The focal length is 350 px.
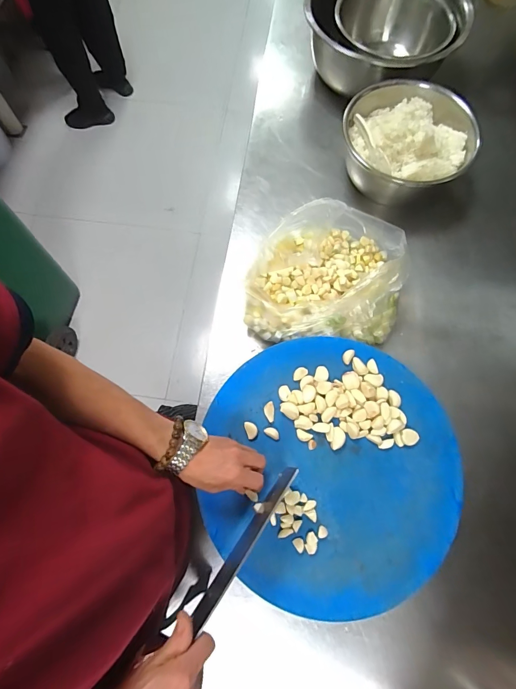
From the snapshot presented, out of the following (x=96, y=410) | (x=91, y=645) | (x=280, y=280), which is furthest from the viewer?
(x=280, y=280)

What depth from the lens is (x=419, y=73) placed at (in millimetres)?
736

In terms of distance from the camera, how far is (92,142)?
1.903m

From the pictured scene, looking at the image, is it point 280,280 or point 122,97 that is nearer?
point 280,280

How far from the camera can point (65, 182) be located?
1976mm

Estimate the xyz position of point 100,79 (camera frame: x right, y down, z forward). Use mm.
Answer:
(-852, -1434, 1893)

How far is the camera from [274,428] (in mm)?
560

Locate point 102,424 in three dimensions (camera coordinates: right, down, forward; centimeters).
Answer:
(-18.3, 9.5, 41.3)

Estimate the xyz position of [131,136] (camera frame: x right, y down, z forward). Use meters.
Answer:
(-0.697, -1.140, 1.918)

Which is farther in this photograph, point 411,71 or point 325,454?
point 411,71

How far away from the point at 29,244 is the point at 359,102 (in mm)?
1051

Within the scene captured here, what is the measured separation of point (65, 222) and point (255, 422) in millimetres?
1573

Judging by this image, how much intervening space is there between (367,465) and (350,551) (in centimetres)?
12.4

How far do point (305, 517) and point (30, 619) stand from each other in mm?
374

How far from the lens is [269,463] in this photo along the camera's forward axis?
0.548m

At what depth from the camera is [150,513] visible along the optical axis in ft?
1.281

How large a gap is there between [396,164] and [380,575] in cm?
72.7

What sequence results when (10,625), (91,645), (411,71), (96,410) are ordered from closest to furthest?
(10,625)
(91,645)
(96,410)
(411,71)

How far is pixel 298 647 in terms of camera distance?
53.1 cm

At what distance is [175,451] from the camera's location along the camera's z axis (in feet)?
1.464

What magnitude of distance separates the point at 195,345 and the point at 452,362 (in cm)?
121.4

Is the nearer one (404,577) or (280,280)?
(404,577)

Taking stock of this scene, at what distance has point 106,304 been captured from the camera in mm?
1732
